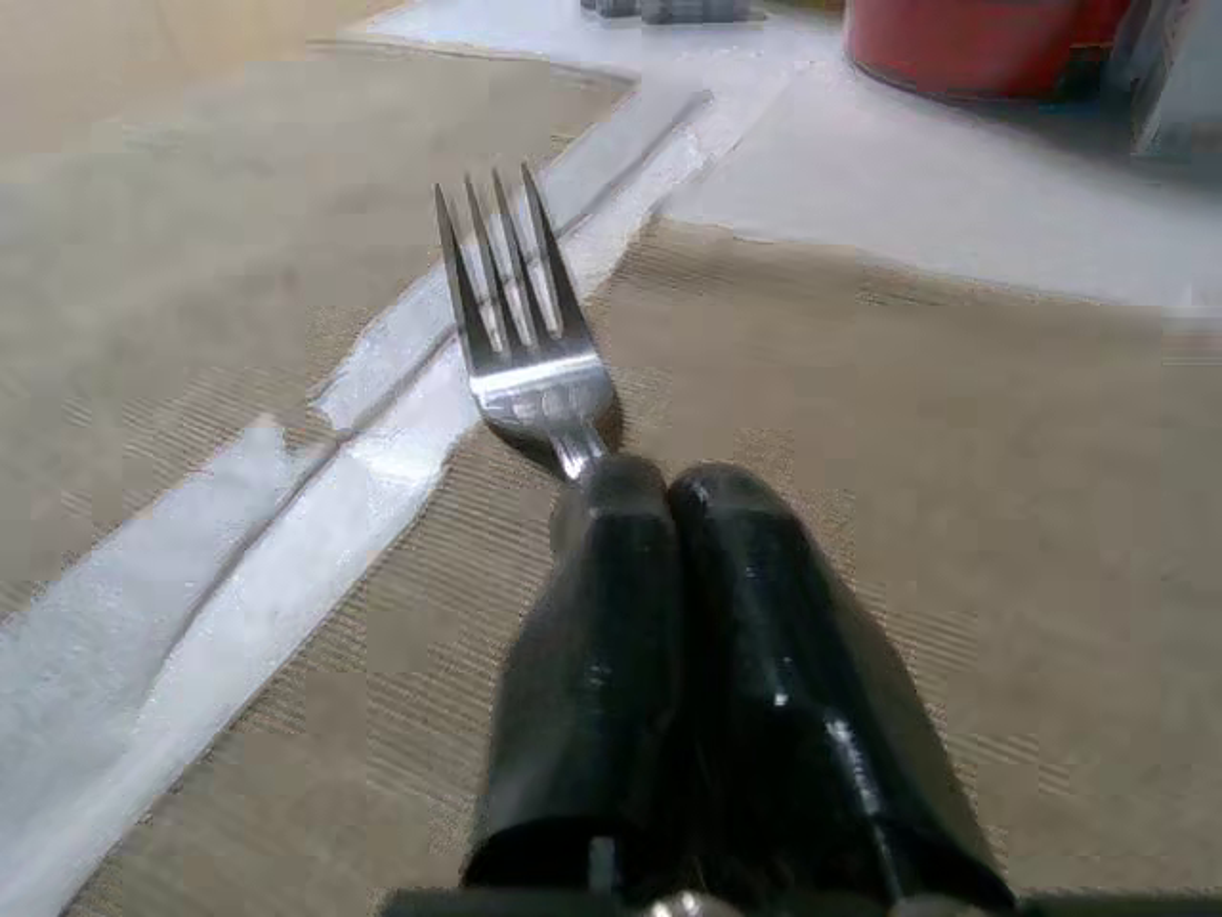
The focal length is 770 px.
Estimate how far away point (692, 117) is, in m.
0.246
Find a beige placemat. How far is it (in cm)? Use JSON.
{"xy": [999, 457], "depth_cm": 12.9}
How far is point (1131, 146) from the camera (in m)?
0.211
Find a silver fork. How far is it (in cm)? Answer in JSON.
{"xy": [541, 386], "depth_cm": 14.3}
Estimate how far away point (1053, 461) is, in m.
0.128
